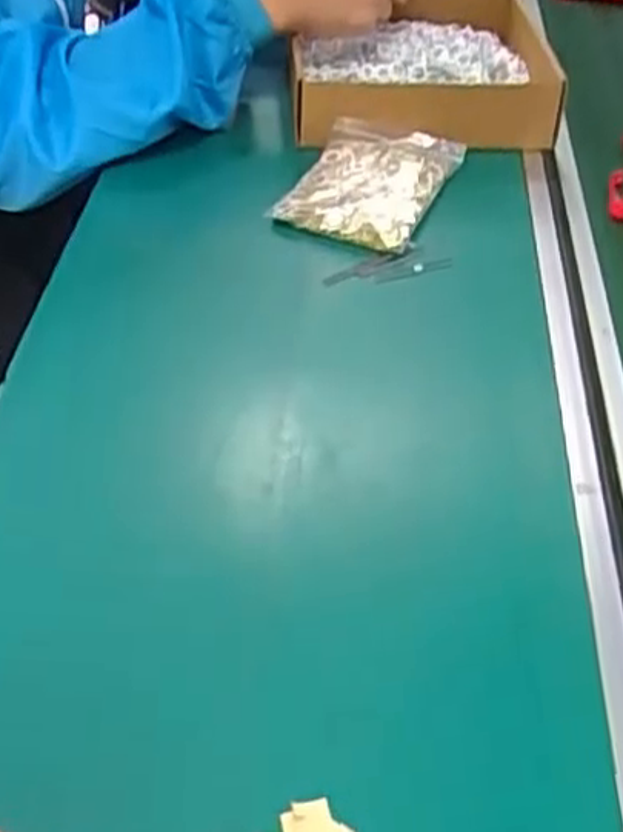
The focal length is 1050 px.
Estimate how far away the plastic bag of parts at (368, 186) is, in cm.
73.1
